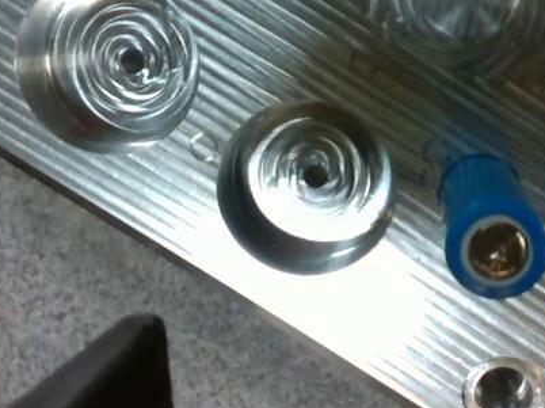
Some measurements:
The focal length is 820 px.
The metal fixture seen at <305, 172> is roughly 1.5 in across.
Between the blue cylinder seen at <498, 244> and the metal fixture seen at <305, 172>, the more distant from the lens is the metal fixture.
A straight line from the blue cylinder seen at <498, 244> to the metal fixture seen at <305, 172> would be 2.3 in long.
